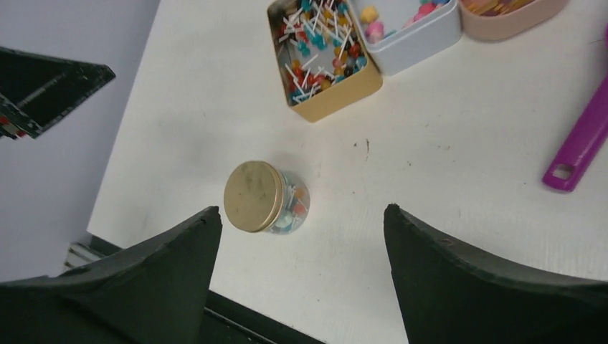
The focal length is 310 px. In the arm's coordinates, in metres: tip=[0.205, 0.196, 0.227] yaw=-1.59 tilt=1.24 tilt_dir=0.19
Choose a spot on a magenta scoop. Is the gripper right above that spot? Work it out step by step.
Magenta scoop: pixel (586, 139)
Going straight down, the gripper lands at: (407, 241)
Gap right in the picture: about 0.156 m
Gap up in the picture: about 0.071 m
Picture right, in the arm's axes = (cos(yaw), sin(yaw)) = (cos(-1.59), sin(-1.59)) = (-0.019, -1.000)
Picture up, in the arm's axes = (-sin(yaw), cos(yaw)) = (1.000, -0.019)
Move = gap right * picture right + gap up * picture up = 0.156 * (-0.019, -1.000) + 0.071 * (1.000, -0.019) = (0.068, -0.157) m
Goal = tip + move = (0.205, 0.196) + (0.068, -0.157) = (0.273, 0.039) m
Length of the move = sqrt(0.068^2 + (-0.157)^2) = 0.171 m
Lined up (within 0.02 m)? 0.171 >= 0.02, so no
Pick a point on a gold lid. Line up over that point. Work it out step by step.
Gold lid: pixel (254, 188)
Going straight down, the gripper lands at: (407, 241)
Gap right in the picture: about -0.152 m
Gap up in the picture: about 0.063 m
Picture right, in the arm's axes = (cos(yaw), sin(yaw)) = (cos(-1.59), sin(-1.59)) = (-0.019, -1.000)
Picture up, in the arm's axes = (-sin(yaw), cos(yaw)) = (1.000, -0.019)
Move = gap right * picture right + gap up * picture up = -0.152 * (-0.019, -1.000) + 0.063 * (1.000, -0.019) = (0.066, 0.151) m
Goal = tip + move = (0.205, 0.196) + (0.066, 0.151) = (0.271, 0.347) m
Length of the move = sqrt(0.066^2 + 0.151^2) = 0.165 m
Lined up before the move (within 0.02 m)? 0.165 >= 0.02, so no
